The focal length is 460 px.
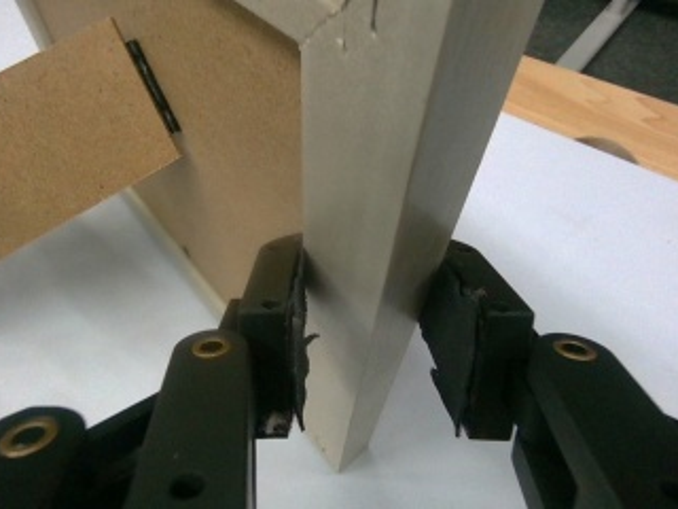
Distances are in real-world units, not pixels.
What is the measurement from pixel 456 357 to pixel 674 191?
0.262 meters

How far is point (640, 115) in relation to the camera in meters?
0.338

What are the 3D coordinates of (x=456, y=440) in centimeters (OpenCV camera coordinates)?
(5.1, 8.1, 20.2)

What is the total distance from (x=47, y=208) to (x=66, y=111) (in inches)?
1.52

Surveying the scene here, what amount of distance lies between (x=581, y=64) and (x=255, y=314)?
145.9 cm

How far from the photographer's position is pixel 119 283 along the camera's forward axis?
0.252 meters

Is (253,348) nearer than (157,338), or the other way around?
(253,348)

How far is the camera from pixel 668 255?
0.821 feet

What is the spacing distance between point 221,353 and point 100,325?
20.4cm

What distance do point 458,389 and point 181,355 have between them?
0.159ft

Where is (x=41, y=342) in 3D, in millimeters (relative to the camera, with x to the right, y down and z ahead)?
(-156, 46, 234)

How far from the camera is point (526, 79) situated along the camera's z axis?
1.191 ft

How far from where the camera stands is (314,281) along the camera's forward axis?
9.6 centimetres

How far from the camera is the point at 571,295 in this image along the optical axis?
23.9 centimetres

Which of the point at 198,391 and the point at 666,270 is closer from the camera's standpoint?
the point at 198,391

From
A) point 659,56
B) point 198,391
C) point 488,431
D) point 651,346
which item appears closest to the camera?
point 198,391

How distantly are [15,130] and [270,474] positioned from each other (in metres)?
0.169

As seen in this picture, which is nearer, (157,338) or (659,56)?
(157,338)

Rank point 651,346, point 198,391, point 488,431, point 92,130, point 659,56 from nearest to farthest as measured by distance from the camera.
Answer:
point 198,391 < point 488,431 < point 92,130 < point 651,346 < point 659,56

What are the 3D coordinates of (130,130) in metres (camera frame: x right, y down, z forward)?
(-0.081, -0.048, 0.174)

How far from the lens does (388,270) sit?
7.7 cm

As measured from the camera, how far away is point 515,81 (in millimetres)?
362

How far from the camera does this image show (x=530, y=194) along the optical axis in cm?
27.7
